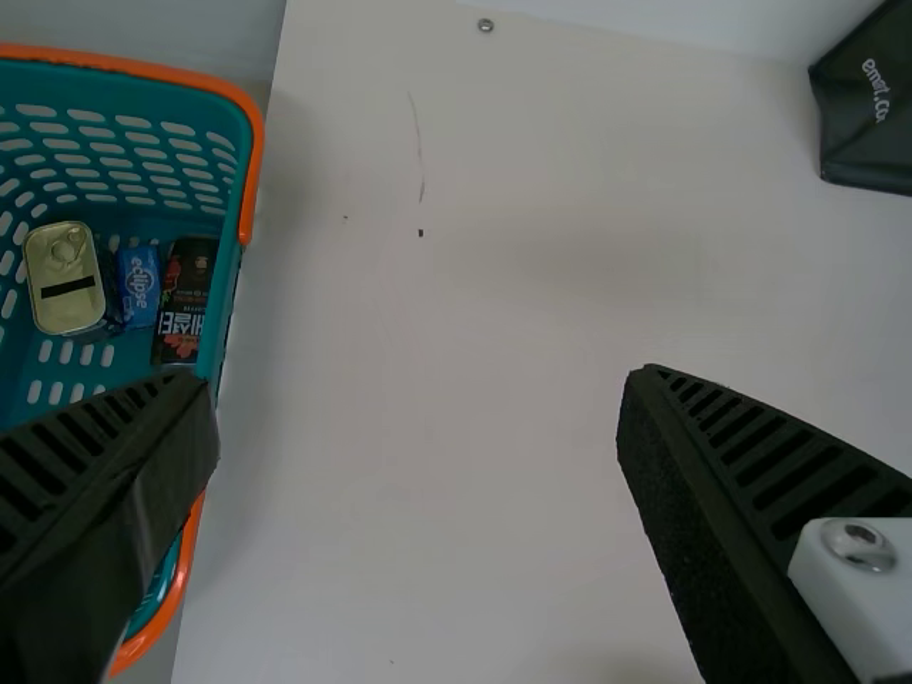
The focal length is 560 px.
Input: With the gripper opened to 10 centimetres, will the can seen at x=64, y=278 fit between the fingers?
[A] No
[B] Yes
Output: B
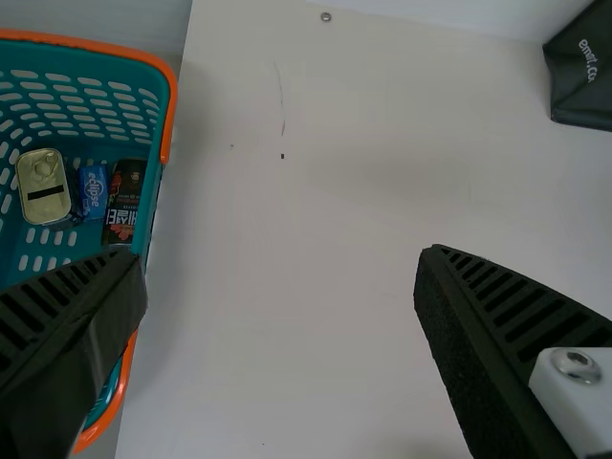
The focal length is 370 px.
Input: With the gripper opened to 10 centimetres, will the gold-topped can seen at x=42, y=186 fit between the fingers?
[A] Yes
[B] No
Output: A
